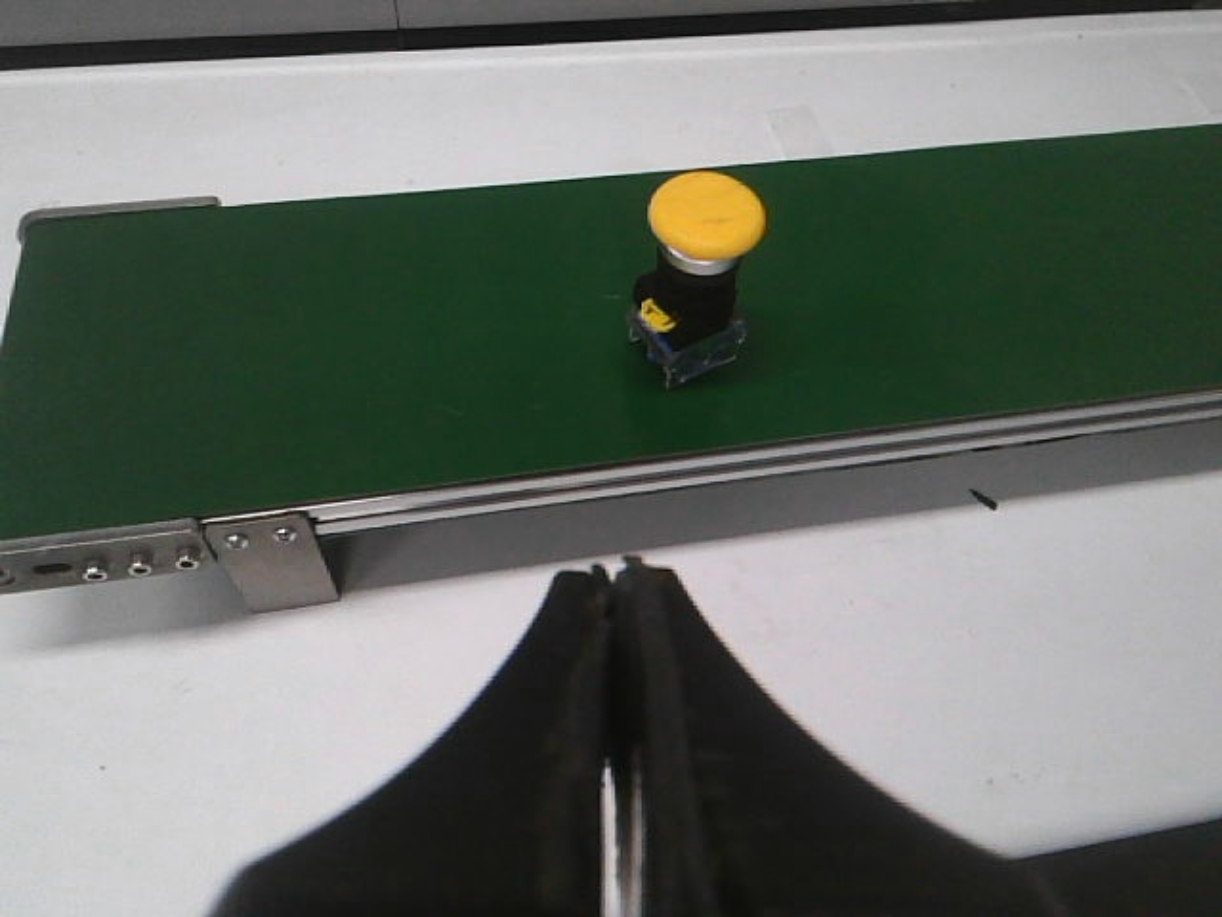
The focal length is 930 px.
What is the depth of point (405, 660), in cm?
35.9
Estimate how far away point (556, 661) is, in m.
0.093
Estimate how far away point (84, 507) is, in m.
0.312
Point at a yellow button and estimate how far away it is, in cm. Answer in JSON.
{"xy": [707, 214], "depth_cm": 30.7}
